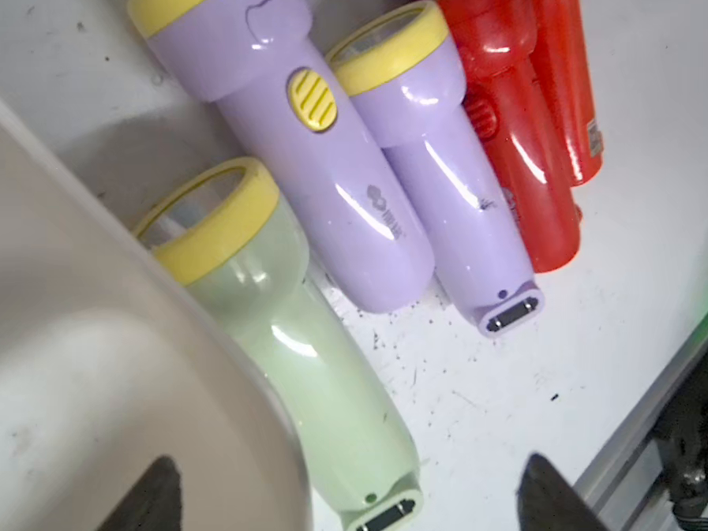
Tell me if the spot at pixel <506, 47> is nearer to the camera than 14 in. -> Yes.
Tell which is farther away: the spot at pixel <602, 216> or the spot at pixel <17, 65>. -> The farther one is the spot at pixel <602, 216>.
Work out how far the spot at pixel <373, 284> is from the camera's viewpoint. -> Approximately 6.9 in.
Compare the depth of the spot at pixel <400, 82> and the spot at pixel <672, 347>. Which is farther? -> The spot at pixel <672, 347> is further.
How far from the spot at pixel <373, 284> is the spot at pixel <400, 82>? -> Approximately 2.4 in.
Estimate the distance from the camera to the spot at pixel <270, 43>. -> Roughly 5.2 in.
